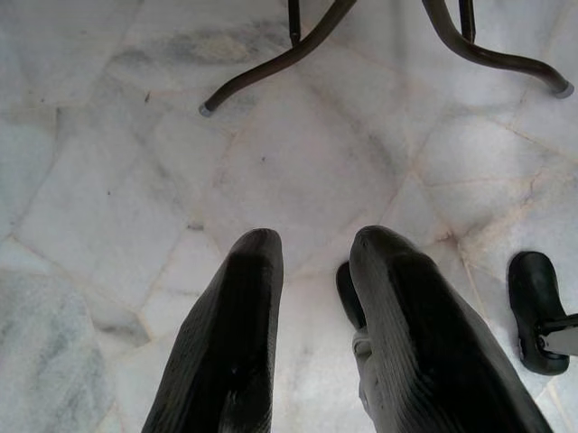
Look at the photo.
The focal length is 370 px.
Checking: how far is the spot at 72,36 from my camera right now? Answer in cm.

Approximately 80.8cm

Camera-wise, the spot at 377,233 or the spot at 323,300, which is closer?

The spot at 377,233

Camera-to-spot at 124,373 range? Answer in cm.

Approximately 69.8cm

From where this photo was taken, how far away is the spot at 354,262? Answer in cm.

Approximately 9.8cm

What is the distance between the camera and the spot at 366,157? Answer in cm.

Approximately 66.4cm

Distance of the spot at 109,107 from the lens? Answer in cm.

Approximately 75.9cm

Estimate the distance that separates the spot at 377,233 and the spot at 124,373. Answer in cm.

Approximately 75.9cm

